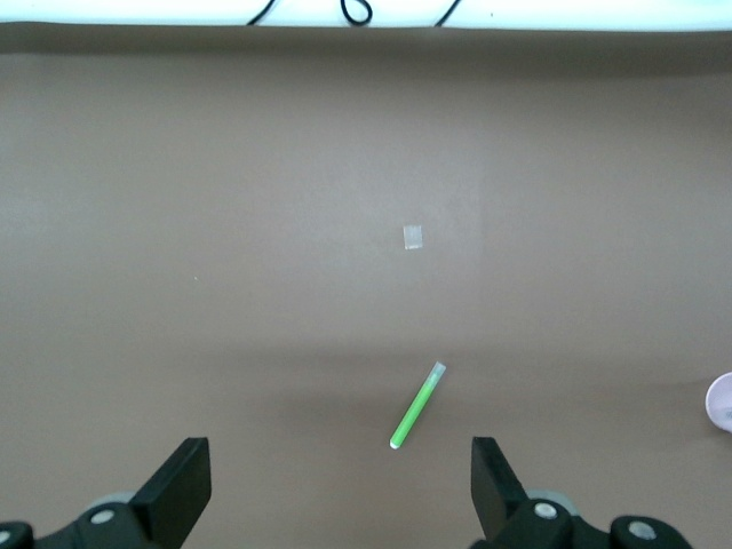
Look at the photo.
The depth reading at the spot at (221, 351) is 0.608 meters.
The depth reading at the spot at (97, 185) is 0.604 meters.
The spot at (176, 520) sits 0.125 meters from the camera.
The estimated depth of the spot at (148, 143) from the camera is 0.600 meters.
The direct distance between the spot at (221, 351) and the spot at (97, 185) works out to 0.284 meters.
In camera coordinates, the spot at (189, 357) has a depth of 0.610 meters.
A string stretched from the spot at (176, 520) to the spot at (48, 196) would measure 0.645 meters.
